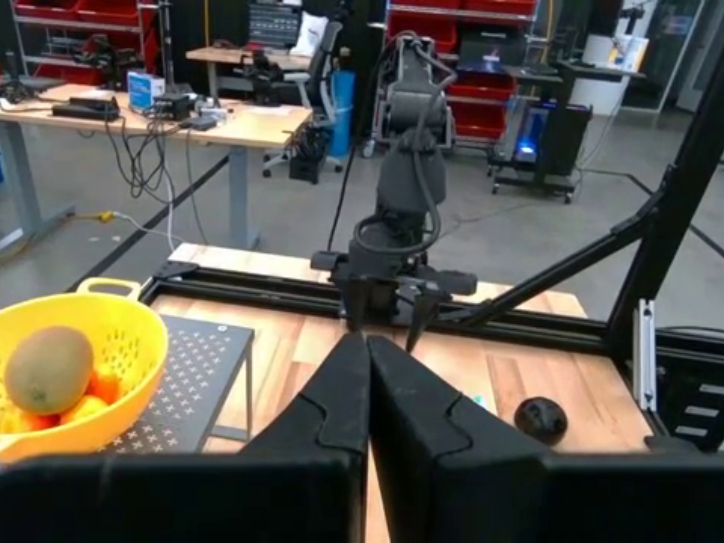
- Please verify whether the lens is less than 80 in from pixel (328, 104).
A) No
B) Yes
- A) No
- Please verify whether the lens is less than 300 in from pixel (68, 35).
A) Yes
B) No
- A) Yes
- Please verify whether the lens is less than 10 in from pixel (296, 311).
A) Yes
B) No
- B) No
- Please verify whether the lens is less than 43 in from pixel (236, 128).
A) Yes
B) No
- B) No
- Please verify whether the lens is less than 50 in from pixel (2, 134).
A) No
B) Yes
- A) No
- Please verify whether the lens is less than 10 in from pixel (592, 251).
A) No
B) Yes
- A) No
